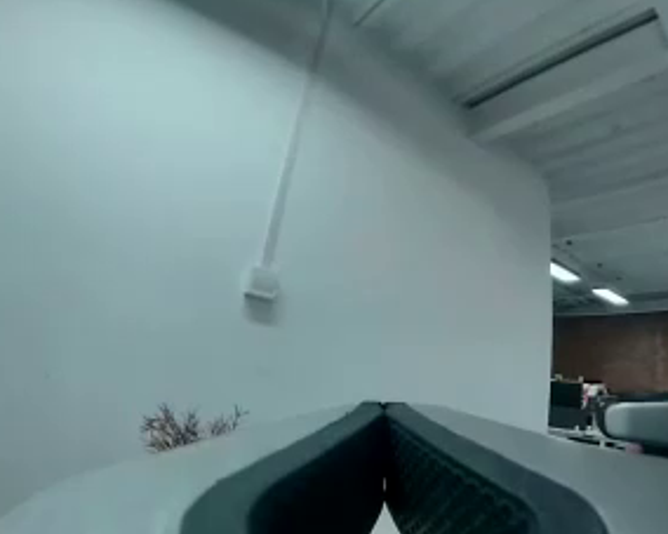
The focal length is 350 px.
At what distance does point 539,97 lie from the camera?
1.479 m

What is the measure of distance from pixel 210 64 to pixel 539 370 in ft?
7.730

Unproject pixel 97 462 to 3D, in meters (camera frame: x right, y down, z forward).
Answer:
(-0.629, 0.521, 0.816)

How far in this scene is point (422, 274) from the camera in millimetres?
1507

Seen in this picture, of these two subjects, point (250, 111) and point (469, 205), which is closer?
point (250, 111)

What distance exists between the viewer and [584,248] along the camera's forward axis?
3.616 m

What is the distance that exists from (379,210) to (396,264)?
0.232m

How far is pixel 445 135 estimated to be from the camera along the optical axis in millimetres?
1717

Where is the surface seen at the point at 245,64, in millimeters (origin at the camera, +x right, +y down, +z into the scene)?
(-335, -721, 1157)

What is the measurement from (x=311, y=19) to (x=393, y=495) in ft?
5.495

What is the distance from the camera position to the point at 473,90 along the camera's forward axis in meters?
1.722

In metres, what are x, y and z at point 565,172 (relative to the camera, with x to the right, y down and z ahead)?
(1.769, -0.703, 2.306)

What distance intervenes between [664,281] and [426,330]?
17.419 feet

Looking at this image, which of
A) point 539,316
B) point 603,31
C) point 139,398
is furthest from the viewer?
point 539,316

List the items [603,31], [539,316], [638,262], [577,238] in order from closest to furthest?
[603,31] < [539,316] < [577,238] < [638,262]

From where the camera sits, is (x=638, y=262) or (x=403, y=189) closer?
(x=403, y=189)

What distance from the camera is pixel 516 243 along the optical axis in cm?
197.0

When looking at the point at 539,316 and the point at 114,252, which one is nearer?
the point at 114,252

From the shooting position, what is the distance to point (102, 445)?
83.2cm

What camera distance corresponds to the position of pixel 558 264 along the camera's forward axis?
3.186 meters

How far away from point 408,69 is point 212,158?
1.155m

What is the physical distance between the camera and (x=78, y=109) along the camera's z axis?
2.836ft

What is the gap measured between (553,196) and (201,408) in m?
3.026
